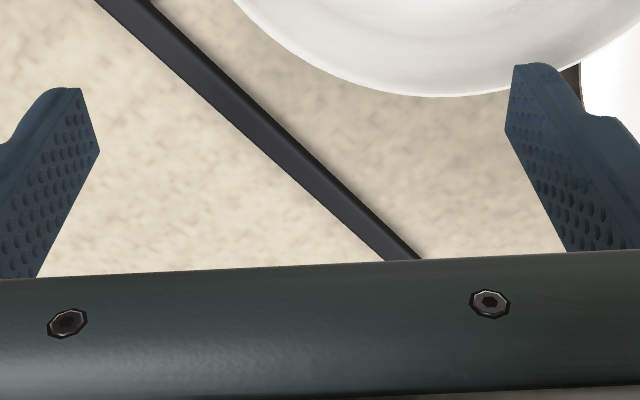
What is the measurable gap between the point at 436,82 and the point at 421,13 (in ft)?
0.094

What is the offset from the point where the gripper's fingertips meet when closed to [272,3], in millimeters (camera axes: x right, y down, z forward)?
(-8, -34, 18)

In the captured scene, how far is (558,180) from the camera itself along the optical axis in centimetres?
12.9

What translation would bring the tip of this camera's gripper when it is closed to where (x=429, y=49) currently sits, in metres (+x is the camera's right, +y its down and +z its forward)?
(0.042, -0.025, 0.037)

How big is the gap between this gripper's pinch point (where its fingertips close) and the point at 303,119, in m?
0.087

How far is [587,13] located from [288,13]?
0.093m

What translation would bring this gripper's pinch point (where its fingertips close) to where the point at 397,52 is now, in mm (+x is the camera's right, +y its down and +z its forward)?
(31, -24, 35)

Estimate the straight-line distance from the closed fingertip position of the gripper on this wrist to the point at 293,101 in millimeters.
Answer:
83

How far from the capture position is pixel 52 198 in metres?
0.138

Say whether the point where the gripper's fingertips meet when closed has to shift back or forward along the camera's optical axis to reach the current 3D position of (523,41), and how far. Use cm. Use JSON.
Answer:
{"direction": "forward", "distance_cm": 3.3}

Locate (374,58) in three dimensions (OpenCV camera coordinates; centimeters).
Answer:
(1.7, -4.5, 19.3)

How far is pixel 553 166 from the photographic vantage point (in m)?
0.131

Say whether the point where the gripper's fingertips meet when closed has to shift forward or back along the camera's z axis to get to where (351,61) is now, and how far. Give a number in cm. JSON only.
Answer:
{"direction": "forward", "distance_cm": 2.7}

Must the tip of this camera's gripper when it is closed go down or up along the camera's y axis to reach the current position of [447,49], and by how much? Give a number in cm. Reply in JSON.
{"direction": "up", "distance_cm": 2.5}

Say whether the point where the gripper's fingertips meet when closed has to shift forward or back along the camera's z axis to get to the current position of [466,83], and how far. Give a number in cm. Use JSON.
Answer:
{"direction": "forward", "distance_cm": 3.0}

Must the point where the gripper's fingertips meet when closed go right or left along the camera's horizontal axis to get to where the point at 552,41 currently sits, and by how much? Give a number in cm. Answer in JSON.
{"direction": "right", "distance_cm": 7.9}

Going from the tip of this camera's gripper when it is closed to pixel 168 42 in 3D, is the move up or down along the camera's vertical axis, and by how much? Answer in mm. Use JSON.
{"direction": "up", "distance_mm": 33}

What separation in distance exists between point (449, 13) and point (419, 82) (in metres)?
0.031

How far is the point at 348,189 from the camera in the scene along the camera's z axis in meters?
0.268

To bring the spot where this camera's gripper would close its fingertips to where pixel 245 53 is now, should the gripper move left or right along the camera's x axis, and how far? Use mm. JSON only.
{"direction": "left", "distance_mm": 23}
